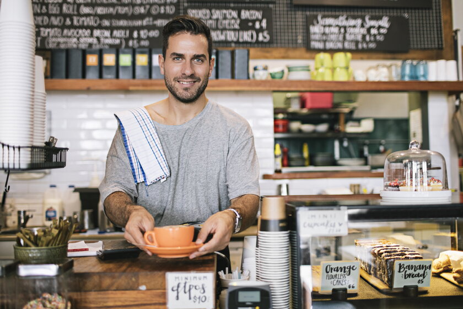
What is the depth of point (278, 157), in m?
4.057
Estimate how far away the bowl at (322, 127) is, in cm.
527.3
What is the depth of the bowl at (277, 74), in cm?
374.8
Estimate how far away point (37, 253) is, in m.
1.076
